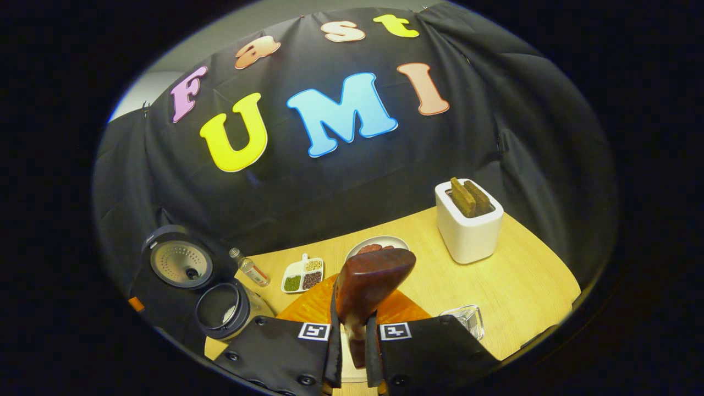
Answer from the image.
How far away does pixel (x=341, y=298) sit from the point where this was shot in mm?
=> 77 mm or so.
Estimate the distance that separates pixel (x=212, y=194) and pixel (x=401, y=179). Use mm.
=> Best guess: 857 mm.
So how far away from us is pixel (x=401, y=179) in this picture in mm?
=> Its depth is about 682 mm.
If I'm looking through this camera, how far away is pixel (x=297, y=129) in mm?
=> The depth is 574 mm.
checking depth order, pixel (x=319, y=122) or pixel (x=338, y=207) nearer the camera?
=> It looks like pixel (x=319, y=122) is nearer.
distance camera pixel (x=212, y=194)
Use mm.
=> 629 mm, roughly.
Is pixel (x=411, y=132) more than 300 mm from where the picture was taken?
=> yes
